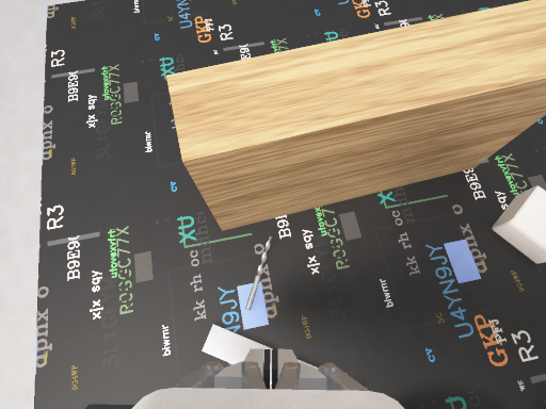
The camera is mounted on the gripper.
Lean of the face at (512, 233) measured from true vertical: 1°
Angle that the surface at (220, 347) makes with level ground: 0°
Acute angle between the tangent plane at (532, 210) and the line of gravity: 90°
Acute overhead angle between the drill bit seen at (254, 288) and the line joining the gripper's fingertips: 74°
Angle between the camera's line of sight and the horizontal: 71°
